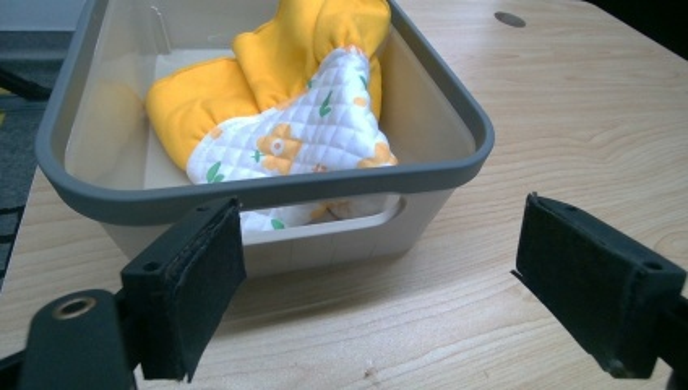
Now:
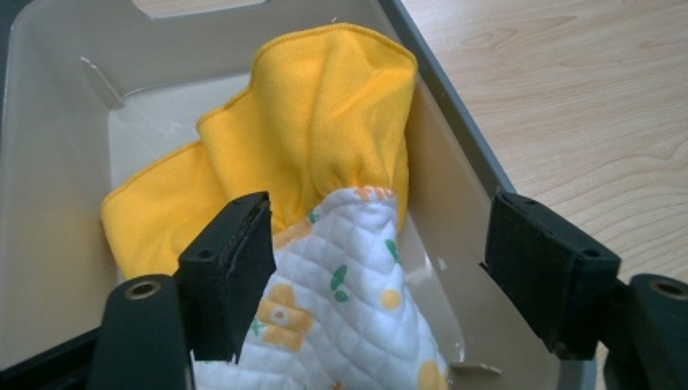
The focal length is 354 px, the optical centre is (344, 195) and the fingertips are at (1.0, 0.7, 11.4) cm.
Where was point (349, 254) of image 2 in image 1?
[334, 84]
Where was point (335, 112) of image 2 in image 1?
[333, 11]
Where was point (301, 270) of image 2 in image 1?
[298, 113]
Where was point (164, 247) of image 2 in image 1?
[195, 108]
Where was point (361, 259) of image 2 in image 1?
[342, 82]
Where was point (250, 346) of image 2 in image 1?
[251, 173]
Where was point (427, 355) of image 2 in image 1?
[382, 140]
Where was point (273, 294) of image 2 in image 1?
[275, 131]
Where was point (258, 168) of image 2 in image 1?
[274, 66]
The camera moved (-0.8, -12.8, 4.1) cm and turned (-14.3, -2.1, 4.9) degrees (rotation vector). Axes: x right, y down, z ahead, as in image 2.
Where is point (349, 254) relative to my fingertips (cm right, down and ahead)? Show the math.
In image 1: (334, 84)
Lens distortion: small
With the camera's turn undone = (334, 84) rotated by (14.3, 2.1, -4.9) degrees = (332, -23)
Disparity in y = -23 − 254 = -277 px
Pixels from centre = -23 − 195 = -218 px
Depth = (focal length × move down − pixels from centre × move ahead) / disparity = (354 × (-12.8) − (-218) × 4.1) / (-277) = (-4531.2 − (-893.8)) / (-277) = -3637.4 / (-277) = 13.1 cm
Right of the camera = (x − centre x) × depth / focal length = (349 − 344) × 13.1 / 354 = 0.2 cm
Down from the camera = (y − centre y) × depth / focal length = (254 − 195) × 13.1 / 354 = 2.2 cm
From the fingertips = (right, down, depth) − fingertips = (0.2, 2.2, 13.1) − (1.0, 0.7, 11.4) = (-0.8, 1.5, 1.7) cm
Would closing now pinch that exact spot? no
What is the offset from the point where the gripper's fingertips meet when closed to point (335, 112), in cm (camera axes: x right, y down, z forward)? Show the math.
In image 1: (333, 11)
Lens distortion: small
With the camera's turn undone = (333, 11) rotated by (14.3, 2.1, -4.9) degrees = (322, -119)
Disparity in y = -119 − 112 = -231 px
Pixels from centre = -119 − 195 = -314 px
Depth = (focal length × move down − pixels from centre × move ahead) / disparity = (354 × (-12.8) − (-314) × 4.1) / (-231) = (-4531.2 − (-1287.4)) / (-231) = -3243.8 / (-231) = 14.0 cm
Right of the camera = (x − centre x) × depth / focal length = (335 − 344) × 14.0 / 354 = -0.4 cm
Down from the camera = (y − centre y) × depth / focal length = (112 − 195) × 14.0 / 354 = -3.3 cm
From the fingertips = (right, down, depth) − fingertips = (-0.4, -3.3, 14.0) − (1.0, 0.7, 11.4) = (-1.4, -4.0, 2.6) cm
Would closing now pinch that exact spot? no
